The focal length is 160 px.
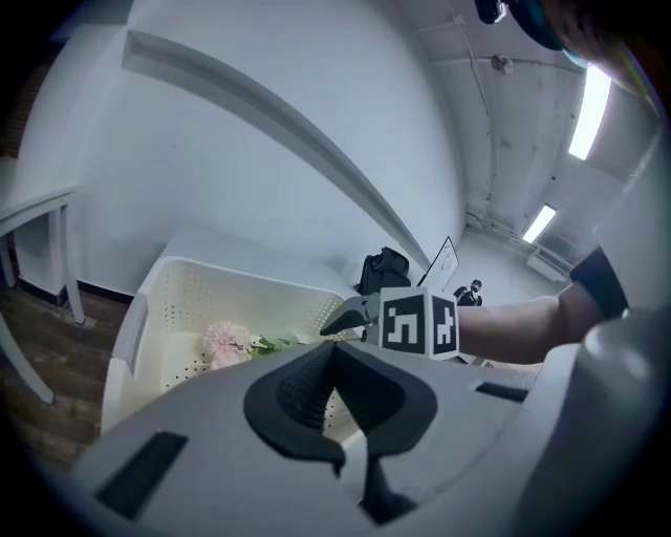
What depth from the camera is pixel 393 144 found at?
3.400ft

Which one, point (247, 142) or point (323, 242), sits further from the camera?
point (323, 242)

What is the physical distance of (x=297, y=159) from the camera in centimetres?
84.4

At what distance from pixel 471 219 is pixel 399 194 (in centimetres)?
327.9

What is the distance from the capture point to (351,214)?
51.38 inches

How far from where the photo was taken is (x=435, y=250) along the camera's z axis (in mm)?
2605

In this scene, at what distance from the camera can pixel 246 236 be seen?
2.936ft

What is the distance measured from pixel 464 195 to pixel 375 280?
3023 mm

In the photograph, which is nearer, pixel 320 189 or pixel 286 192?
pixel 286 192

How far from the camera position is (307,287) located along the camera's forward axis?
33.0cm

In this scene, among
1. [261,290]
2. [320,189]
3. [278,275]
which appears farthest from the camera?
[320,189]

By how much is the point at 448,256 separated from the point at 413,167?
135.9 centimetres

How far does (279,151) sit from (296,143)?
11.7 centimetres

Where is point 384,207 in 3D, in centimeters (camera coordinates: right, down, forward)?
(45.9, -57.7, 144.4)

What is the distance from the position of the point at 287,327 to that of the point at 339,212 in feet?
3.478

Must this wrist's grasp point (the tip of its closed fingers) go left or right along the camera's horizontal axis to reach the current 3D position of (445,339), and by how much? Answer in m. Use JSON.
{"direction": "right", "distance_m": 0.095}

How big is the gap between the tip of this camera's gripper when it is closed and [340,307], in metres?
0.156

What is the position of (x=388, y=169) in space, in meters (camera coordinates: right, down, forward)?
(0.419, -0.790, 1.133)

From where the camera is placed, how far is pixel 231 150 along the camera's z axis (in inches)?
24.34

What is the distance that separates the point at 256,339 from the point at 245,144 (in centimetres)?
92.7

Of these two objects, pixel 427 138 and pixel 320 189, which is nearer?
pixel 320 189

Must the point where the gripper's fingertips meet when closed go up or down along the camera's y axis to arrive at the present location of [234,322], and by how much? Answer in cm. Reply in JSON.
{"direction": "down", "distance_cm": 5.1}

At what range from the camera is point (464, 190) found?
2.369 meters

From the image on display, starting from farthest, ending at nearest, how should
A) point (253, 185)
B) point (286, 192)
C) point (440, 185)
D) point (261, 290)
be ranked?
point (440, 185) → point (286, 192) → point (253, 185) → point (261, 290)

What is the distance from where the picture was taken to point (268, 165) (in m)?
0.770

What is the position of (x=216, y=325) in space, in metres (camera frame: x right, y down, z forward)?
(-0.188, 0.093, 0.204)

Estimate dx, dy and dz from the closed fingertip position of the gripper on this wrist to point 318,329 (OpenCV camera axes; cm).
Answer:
(-5.5, 10.7, 27.4)
